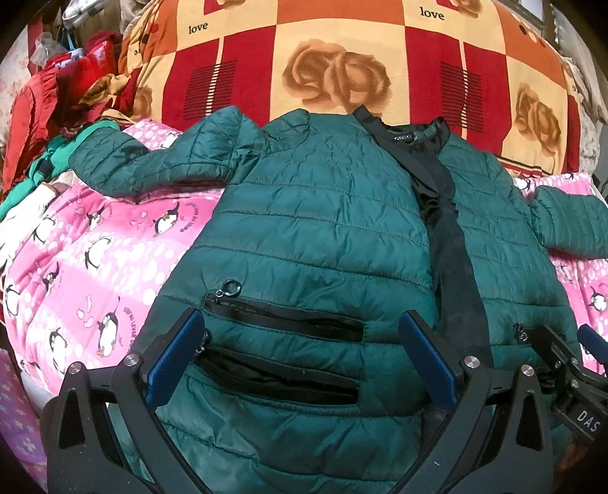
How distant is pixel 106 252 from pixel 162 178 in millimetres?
118

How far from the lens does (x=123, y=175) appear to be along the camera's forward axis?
10.53 inches

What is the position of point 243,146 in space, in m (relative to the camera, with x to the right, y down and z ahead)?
(-0.072, -0.127, 0.264)

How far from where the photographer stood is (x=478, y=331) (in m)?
0.137

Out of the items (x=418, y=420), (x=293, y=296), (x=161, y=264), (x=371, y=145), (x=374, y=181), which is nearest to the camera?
(x=418, y=420)

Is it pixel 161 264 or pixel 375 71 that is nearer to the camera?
pixel 161 264

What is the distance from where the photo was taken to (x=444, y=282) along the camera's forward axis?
0.546 ft

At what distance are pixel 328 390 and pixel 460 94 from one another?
1.735ft

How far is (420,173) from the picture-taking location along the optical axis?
0.273 metres

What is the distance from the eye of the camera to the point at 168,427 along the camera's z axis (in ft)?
0.326

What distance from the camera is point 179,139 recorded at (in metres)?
0.256

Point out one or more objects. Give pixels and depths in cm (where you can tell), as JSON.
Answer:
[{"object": "dark green quilted jacket", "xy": [319, 228], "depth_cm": 20.2}, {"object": "pink penguin blanket", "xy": [95, 258]}]

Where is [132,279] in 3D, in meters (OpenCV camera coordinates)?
(-0.168, 0.031, 0.189)

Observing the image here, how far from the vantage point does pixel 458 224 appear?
0.223 meters

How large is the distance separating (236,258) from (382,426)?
0.517ft

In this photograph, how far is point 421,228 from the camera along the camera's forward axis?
0.690 ft

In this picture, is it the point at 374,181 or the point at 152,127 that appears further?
the point at 152,127

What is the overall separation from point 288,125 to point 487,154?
0.375 meters
